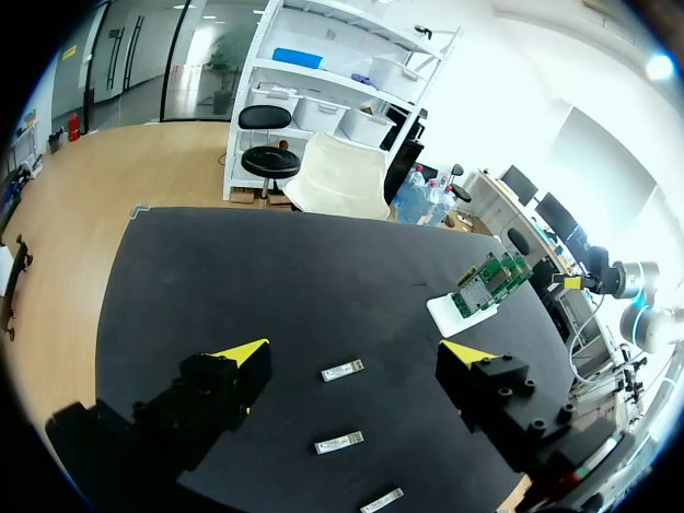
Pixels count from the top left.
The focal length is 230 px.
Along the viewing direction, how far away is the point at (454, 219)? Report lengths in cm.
Approx. 276.1 centimeters.
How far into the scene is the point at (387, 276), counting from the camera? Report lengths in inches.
Approx. 16.5 inches.
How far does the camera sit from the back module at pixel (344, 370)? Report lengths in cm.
Approx. 26.1 centimeters.
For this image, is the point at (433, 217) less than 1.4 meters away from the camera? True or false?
False.
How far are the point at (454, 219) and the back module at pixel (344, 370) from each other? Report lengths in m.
Approx. 2.976 meters.
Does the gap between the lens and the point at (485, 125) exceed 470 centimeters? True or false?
False.
